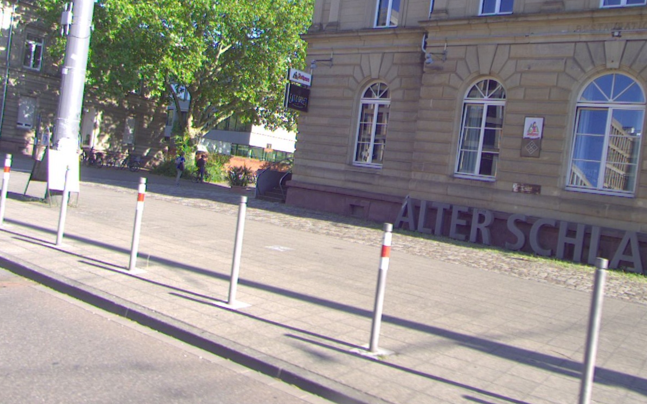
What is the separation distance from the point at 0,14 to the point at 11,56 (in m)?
2.50

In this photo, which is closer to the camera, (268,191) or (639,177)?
(639,177)

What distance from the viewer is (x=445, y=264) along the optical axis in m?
9.86

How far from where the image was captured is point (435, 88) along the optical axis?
15018mm

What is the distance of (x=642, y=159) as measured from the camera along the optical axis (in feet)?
37.4

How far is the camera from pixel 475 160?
14.8m

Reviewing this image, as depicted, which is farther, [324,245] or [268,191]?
[268,191]

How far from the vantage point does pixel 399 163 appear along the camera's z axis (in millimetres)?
16313

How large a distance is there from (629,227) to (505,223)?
300 centimetres

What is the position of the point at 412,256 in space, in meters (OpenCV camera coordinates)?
(1.78, 1.05, 10.49)

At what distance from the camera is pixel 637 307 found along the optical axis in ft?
24.8

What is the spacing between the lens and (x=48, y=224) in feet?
32.7

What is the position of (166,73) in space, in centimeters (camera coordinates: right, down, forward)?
(-1061, -852, 3822)

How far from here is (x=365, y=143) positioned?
17489 mm

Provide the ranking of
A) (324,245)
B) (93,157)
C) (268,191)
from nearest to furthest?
(324,245), (268,191), (93,157)

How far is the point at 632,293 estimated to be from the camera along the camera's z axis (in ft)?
28.9

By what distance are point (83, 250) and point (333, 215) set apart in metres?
10.4

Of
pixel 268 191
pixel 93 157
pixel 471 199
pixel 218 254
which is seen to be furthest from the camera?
pixel 93 157

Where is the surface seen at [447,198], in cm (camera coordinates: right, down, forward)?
(349, -10, 1461)

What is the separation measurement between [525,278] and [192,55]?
29614mm

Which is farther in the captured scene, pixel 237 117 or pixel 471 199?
pixel 237 117

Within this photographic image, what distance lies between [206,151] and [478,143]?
127ft

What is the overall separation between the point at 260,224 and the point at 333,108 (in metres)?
6.41
